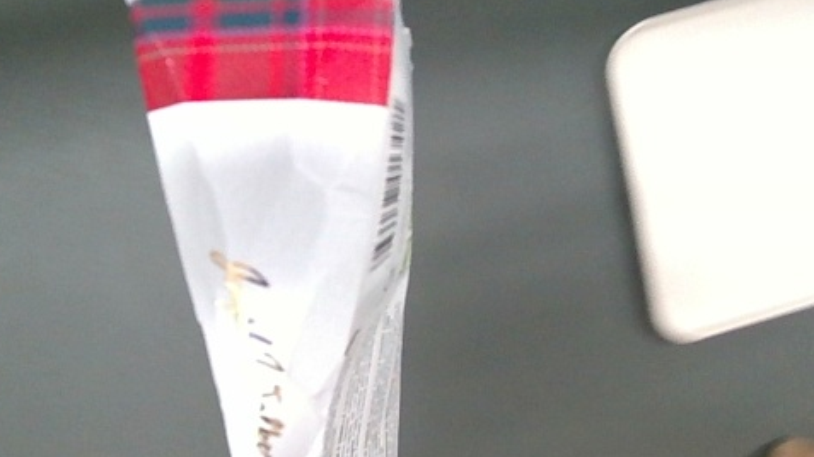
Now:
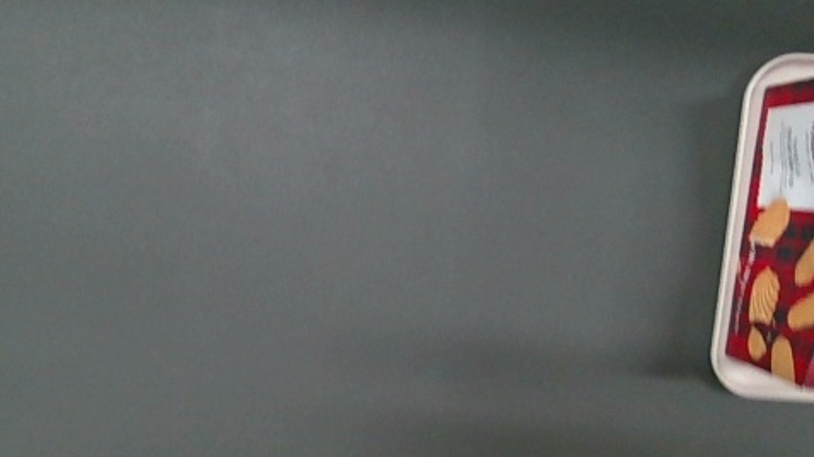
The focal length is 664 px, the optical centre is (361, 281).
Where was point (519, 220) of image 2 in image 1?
[442, 254]
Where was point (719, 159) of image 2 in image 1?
[604, 136]
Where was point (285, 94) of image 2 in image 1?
hidden
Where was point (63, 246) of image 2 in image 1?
[10, 430]
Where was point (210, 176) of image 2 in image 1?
[132, 314]
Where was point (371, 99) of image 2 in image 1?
hidden
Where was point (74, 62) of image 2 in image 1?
out of view
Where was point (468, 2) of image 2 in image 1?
hidden
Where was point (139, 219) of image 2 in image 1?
[75, 378]
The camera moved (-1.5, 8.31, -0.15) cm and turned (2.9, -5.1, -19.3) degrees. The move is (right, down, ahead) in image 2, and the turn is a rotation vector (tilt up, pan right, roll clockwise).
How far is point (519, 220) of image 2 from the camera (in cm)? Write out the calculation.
Match in image 1: (442, 254)
Lens distortion: small
Without the rotation = (442, 254) rotated by (-2.9, 5.1, 19.3) degrees = (501, 326)
Parallax in y = 326 - 220 = 106 px
Pixels from centre = 326 - 281 = 45 px
Depth = (focal length * move down - pixels from centre * move ahead) / parallax = (664 * 8.31 - 45 * (-0.15)) / 106 = (5517.84 - (-6.75)) / 106 = 5524.59 / 106 = 52.1 cm
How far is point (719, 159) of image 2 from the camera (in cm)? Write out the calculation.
Match in image 1: (604, 136)
Lens distortion: small
Without the rotation = (604, 136) rotated by (-2.9, 5.1, 19.3) degrees = (701, 266)
Parallax in y = 266 - 159 = 107 px
Pixels from centre = 266 - 281 = -15 px
Depth = (focal length * move down - pixels from centre * move ahead) / parallax = (664 * 8.31 - (-15) * (-0.15)) / 107 = (5517.84 - 2.25) / 107 = 5515.59 / 107 = 51.5 cm
